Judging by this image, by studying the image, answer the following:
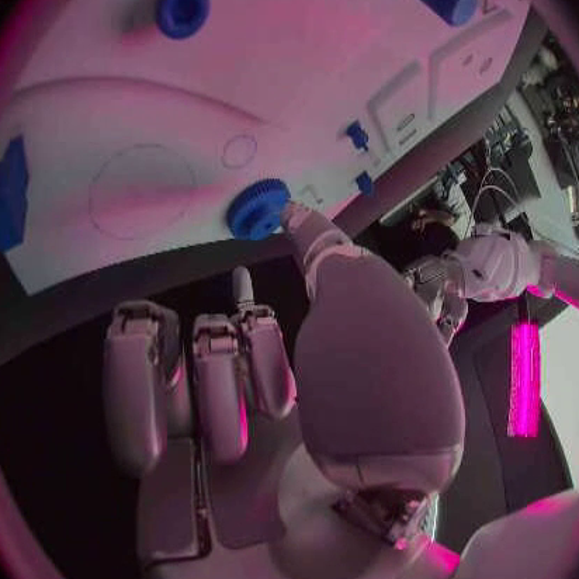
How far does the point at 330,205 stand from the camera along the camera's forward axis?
0.921 ft

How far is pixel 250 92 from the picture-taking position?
72 mm

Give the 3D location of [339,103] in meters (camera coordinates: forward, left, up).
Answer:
(0.107, -0.034, 0.104)

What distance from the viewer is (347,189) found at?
0.836 ft

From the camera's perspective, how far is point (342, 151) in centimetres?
16.3

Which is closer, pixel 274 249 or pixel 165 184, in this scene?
pixel 165 184

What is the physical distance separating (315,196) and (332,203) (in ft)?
0.21

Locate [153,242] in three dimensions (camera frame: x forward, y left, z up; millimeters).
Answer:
(121, 102, 29)

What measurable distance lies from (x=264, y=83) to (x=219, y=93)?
0.073 feet

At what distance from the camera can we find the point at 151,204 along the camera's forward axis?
0.307 feet

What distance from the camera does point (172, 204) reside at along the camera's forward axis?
10.6 cm

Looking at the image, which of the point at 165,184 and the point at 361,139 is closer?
the point at 165,184

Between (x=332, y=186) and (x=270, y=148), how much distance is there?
127mm

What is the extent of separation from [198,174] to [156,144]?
3.5 cm

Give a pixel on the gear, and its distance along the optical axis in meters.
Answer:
[257, 211], 0.154 meters

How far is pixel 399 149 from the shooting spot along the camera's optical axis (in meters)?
0.20

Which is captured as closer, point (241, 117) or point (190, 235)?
point (241, 117)

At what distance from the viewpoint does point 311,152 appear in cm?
14.4
